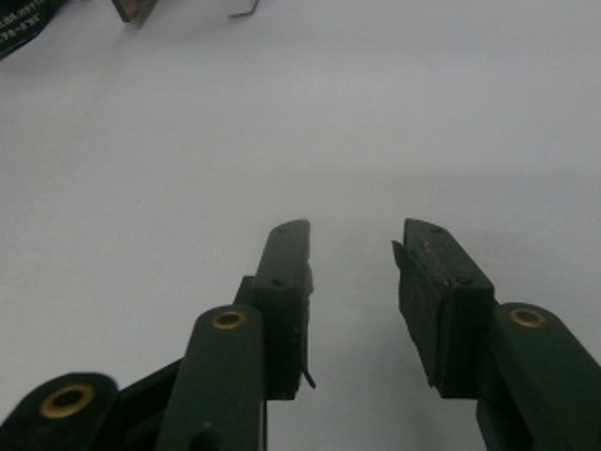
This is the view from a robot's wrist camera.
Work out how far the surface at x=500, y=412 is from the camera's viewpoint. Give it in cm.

6.3 centimeters

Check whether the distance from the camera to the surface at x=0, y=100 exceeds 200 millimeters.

yes

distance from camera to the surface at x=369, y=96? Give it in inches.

7.2 inches

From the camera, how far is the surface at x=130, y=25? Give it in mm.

279 millimeters

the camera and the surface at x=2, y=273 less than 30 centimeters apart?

yes

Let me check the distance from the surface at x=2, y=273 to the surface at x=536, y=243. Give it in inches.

8.2 inches

